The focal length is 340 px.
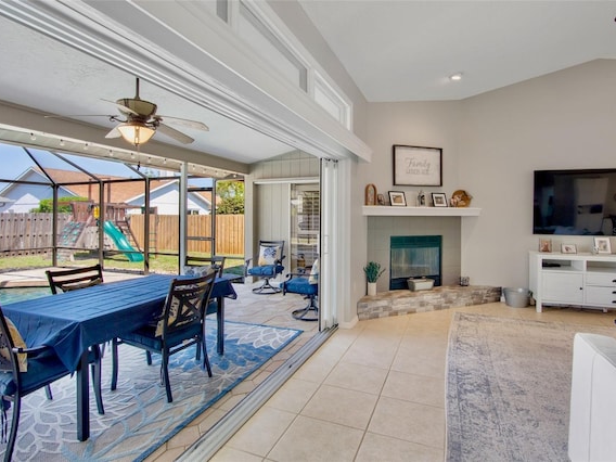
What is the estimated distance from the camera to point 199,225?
7.43 meters

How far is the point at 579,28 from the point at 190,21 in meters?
4.46

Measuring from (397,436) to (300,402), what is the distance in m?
0.73

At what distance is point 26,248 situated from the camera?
21.4 ft

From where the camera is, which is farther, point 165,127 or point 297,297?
point 297,297

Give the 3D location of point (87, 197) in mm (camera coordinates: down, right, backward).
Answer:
(-694, -4642, -7136)

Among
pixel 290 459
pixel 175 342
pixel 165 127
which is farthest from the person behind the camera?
pixel 165 127

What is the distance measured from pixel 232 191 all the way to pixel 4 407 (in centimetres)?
585

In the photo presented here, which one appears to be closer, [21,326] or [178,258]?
[21,326]

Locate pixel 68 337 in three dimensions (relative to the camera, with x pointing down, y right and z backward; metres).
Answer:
(0.65, -1.47, -2.08)

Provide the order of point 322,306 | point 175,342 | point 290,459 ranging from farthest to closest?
1. point 322,306
2. point 175,342
3. point 290,459

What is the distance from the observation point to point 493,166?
540 cm

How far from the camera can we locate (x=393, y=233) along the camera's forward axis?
5251mm

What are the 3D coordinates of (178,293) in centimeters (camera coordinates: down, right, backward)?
(48, -99, -259)

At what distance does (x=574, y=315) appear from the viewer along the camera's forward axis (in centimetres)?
480

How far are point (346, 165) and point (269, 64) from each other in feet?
7.40

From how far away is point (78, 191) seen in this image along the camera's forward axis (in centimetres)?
708

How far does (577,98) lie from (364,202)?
11.4 feet

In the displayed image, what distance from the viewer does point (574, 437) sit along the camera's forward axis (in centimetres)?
184

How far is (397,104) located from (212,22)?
13.8 feet

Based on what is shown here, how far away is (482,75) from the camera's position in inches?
182

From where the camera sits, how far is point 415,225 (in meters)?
5.40

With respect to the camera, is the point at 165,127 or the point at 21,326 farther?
the point at 165,127
